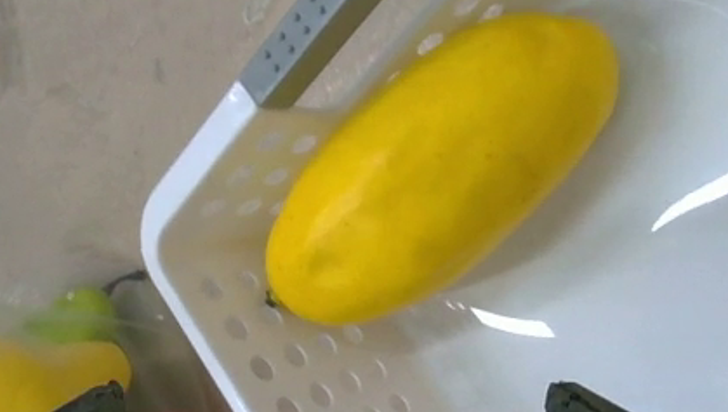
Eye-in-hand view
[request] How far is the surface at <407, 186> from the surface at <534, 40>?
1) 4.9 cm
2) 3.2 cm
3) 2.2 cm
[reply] 1
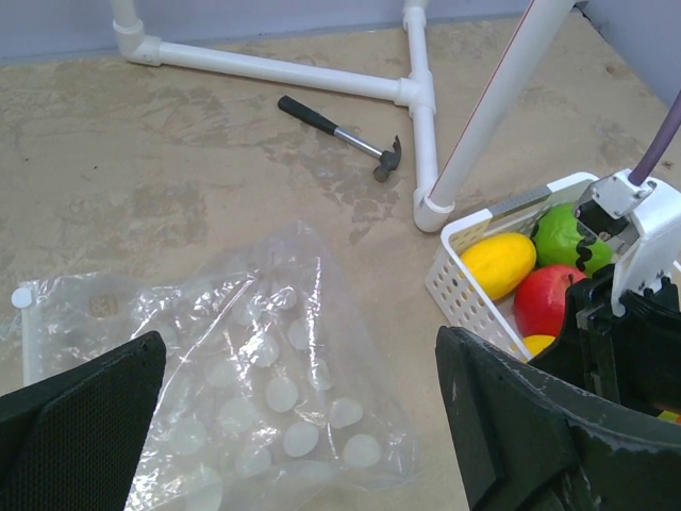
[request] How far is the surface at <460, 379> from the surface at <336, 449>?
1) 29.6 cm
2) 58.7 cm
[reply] 1
